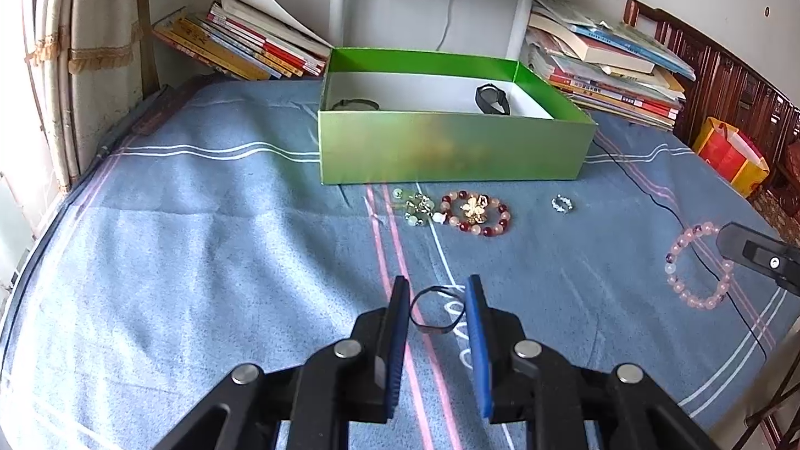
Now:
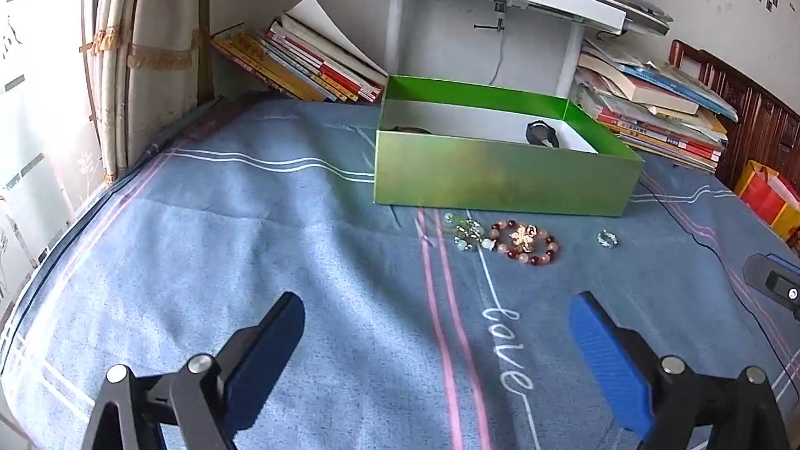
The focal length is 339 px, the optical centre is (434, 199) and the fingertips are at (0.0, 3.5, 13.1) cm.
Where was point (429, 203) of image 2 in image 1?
[377, 179]
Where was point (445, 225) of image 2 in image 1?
[394, 201]
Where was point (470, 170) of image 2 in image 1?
[416, 143]
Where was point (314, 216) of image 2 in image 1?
[263, 204]
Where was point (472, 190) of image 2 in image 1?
[420, 163]
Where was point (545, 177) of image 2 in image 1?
[495, 145]
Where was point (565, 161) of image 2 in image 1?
[514, 128]
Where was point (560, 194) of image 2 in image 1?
[511, 160]
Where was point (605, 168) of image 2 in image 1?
[556, 133]
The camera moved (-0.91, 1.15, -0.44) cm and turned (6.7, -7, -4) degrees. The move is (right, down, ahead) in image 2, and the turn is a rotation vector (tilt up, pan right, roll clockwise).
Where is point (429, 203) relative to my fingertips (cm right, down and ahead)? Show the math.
Same point in image 1: (377, 179)
Lens distortion: small
Corrected for the turn = (377, 179) rotated by (-6.7, 7, 4) degrees = (419, 216)
Shift in y = 216 - 203 = 13 px
Pixels from centre = 216 - 199 = 17 px
Depth = (focal length * move down - pixels from centre * move ahead) / shift = (339 * 1.15 - 17 * (-0.44)) / 13 = (389.85 - (-7.48)) / 13 = 397.33 / 13 = 30.6 cm
Right of the camera = (x - centre x) * depth / focal length = (429 - 434) * 30.6 / 339 = -0.5 cm
Down from the camera = (y - centre y) * depth / focal length = (203 - 199) * 30.6 / 339 = 0.4 cm
Offset = (right, down, depth) - fingertips = (-0.5, 0.4, 30.6) - (0.0, 3.5, 13.1) = (-0.5, -3.1, 17.5) cm
Would closing now pinch that exact spot? no
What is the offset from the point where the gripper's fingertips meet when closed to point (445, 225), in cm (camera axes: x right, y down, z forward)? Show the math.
Same point in image 1: (394, 201)
Lens distortion: small
Corrected for the turn = (394, 201) rotated by (-6.7, 7, 4) degrees = (434, 239)
Shift in y = 239 - 225 = 14 px
Pixels from centre = 239 - 199 = 40 px
Depth = (focal length * move down - pixels from centre * move ahead) / shift = (339 * 1.15 - 40 * (-0.44)) / 14 = (389.85 - (-17.6)) / 14 = 407.45 / 14 = 29.1 cm
Right of the camera = (x - centre x) * depth / focal length = (445 - 434) * 29.1 / 339 = 0.9 cm
Down from the camera = (y - centre y) * depth / focal length = (225 - 199) * 29.1 / 339 = 2.2 cm
Offset = (right, down, depth) - fingertips = (0.9, 2.2, 29.1) - (0.0, 3.5, 13.1) = (0.9, -1.3, 16.0) cm
Would closing now pinch that exact spot? no
